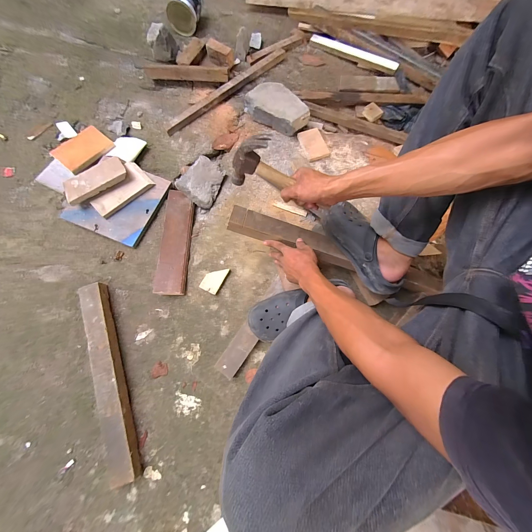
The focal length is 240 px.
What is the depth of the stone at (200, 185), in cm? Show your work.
Edges: (217, 162), (188, 197)
True size ≈ 14.8 cm
Size in the image = √((217 - 188)² + (197 - 162)²) = 45 px
Depth = focal length × true size / size in the image = 240 × 14.8 / 45 = 78.9 cm
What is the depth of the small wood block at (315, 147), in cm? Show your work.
Edges: (306, 130), (319, 160)
True size ≈ 11.5 cm
Size in the image = √((319 - 306)² + (160 - 130)²) = 33 px
Depth = focal length × true size / size in the image = 240 × 11.5 / 33 = 83.6 cm
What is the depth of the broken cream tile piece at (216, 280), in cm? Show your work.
Edges: (227, 268), (212, 295)
True size ≈ 9.0 cm
Size in the image = √((227 - 212)² + (295 - 268)²) = 31 px
Depth = focal length × true size / size in the image = 240 × 9.0 / 31 = 69.7 cm
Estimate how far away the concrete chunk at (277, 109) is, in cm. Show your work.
Edges: (252, 89), (301, 130)
True size ≈ 22.0 cm
Size in the image = √((301 - 252)² + (130 - 89)²) = 64 px
Depth = focal length × true size / size in the image = 240 × 22.0 / 64 = 82.5 cm
